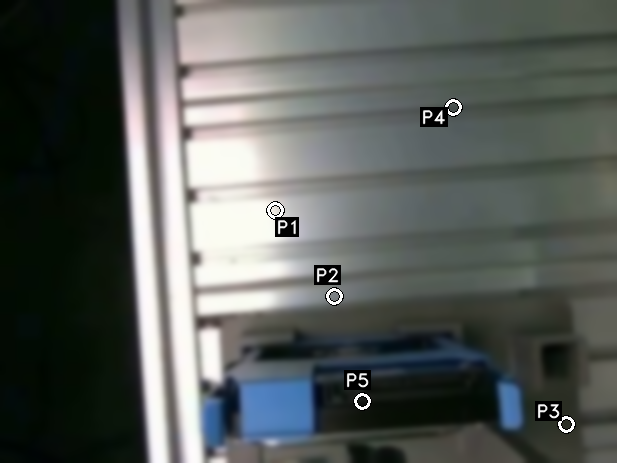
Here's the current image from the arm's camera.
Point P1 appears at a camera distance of 0.377 metres.
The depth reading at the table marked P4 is 0.379 metres.
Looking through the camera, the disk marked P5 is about 0.215 metres away.
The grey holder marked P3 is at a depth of 0.357 metres.
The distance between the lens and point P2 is 0.371 metres.
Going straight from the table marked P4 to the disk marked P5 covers 0.228 metres.
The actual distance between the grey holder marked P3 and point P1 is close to 0.224 metres.
